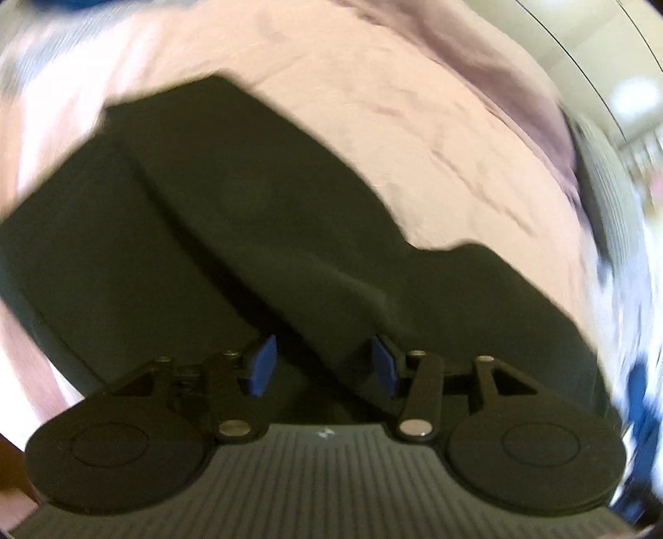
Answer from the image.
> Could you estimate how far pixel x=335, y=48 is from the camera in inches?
approx. 13.6 inches
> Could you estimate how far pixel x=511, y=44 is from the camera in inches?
approx. 18.8 inches
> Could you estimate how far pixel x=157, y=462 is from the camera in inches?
approx. 1.8 inches
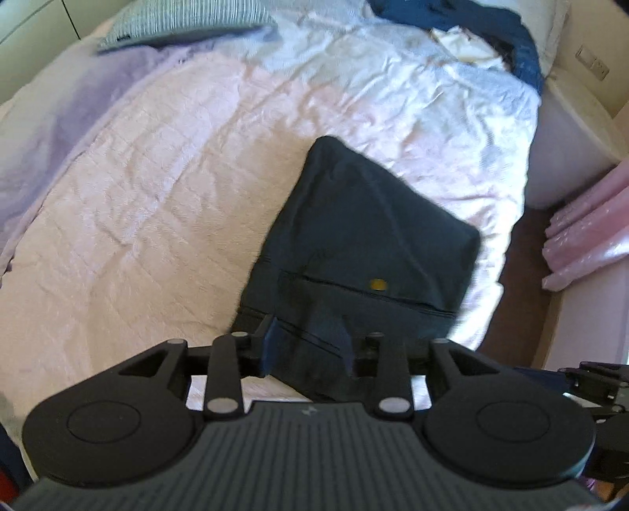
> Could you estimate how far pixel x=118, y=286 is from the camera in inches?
approx. 13.6 inches
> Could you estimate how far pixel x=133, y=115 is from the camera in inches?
approx. 18.2 inches
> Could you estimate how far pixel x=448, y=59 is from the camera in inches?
approx. 21.2 inches
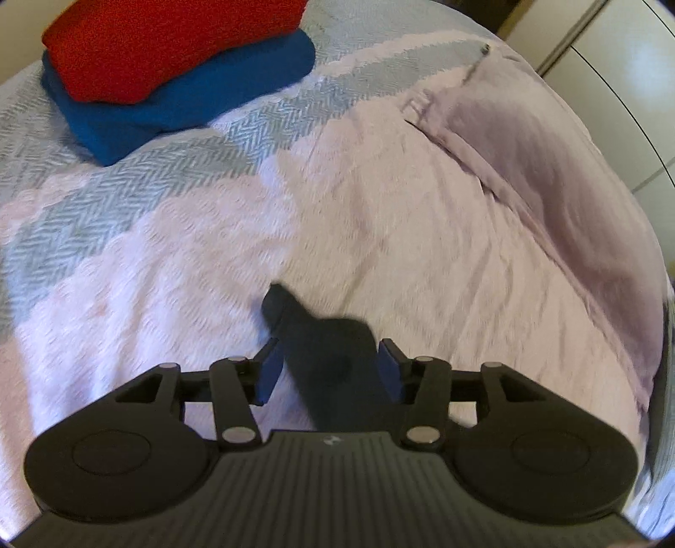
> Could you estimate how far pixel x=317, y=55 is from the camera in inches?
approx. 13.5 inches
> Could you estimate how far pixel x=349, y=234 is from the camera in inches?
approx. 10.8 inches
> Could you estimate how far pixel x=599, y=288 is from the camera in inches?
approx. 14.3 inches
